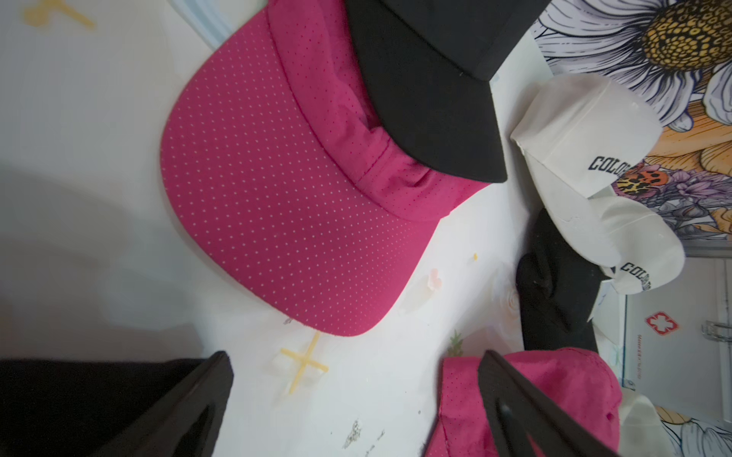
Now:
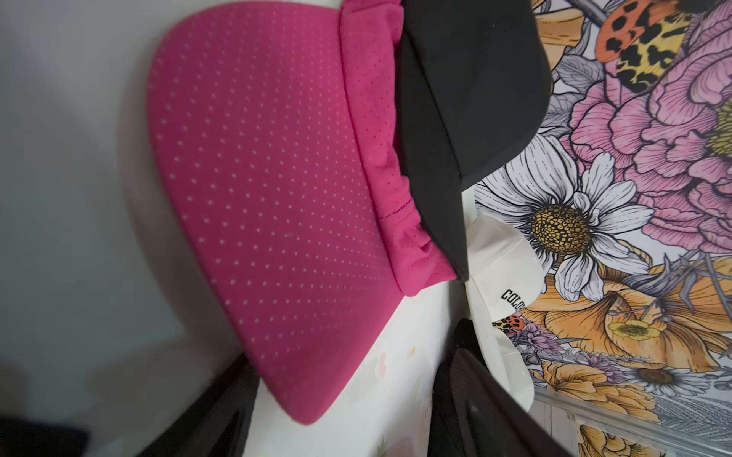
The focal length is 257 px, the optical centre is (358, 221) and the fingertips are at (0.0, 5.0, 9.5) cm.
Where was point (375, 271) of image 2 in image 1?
[373, 222]
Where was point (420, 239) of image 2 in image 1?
[414, 175]
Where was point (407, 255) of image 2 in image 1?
[396, 198]
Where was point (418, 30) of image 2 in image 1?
out of view
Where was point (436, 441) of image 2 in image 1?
[530, 323]
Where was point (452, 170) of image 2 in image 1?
[450, 77]
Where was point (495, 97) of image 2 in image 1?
out of view
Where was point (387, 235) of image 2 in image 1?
[367, 193]
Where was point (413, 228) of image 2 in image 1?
[405, 167]
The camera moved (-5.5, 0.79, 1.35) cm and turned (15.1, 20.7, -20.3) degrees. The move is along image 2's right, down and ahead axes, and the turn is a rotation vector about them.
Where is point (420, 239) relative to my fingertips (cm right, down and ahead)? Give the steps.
In image 1: (414, 175)
Lens distortion: small
With the camera's turn undone = (414, 175) rotated by (-15.1, -20.7, 20.3) degrees = (322, 248)
Disparity in x = 322 - 420 = -98 px
Pixels from centre = 322 - 358 = -36 px
Depth = (focal length × move right - pixels from centre × move ahead) / disparity = (257 × (-5.5) - (-36) × 1.35) / (-98) = (-1413.5 - (-48.6)) / (-98) = -1364.9 / (-98) = 13.9 cm
Right of the camera = (x - centre x) × depth / focal length = (420 - 358) × 13.9 / 257 = 3.4 cm
Down from the camera = (y - centre y) × depth / focal length = (239 - 221) × 13.9 / 257 = 1.0 cm
Offset = (right, down, depth) - fingertips = (3.4, 1.0, 13.9) - (0.0, 5.0, 9.5) = (3.4, -4.0, 4.4) cm
Between the fingers? no
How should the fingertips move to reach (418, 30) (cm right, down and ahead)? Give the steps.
In image 1: out of view, so can't triangulate
Depth by eye ≈ 16.2 cm
Right of the camera ≈ 3.8 cm
Down from the camera ≈ -11.3 cm
Offset = (right, down, depth) - fingertips = (3.8, -11.3, 16.2) - (0.0, 5.0, 9.5) = (3.8, -16.3, 6.7) cm
Between the fingers? no
